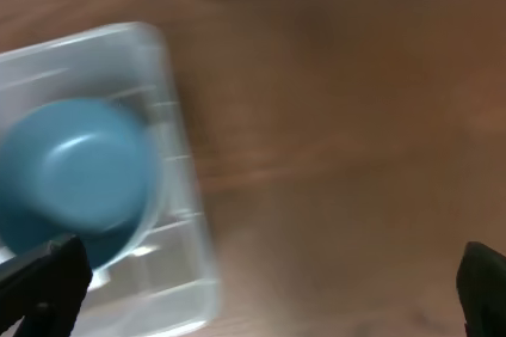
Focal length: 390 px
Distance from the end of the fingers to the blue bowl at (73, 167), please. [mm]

~400 millimeters

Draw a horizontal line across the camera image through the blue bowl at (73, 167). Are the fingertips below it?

yes

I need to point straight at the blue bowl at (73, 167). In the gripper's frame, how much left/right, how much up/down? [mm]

left: 219 millimeters / down: 148 millimeters

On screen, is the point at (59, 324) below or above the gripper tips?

below

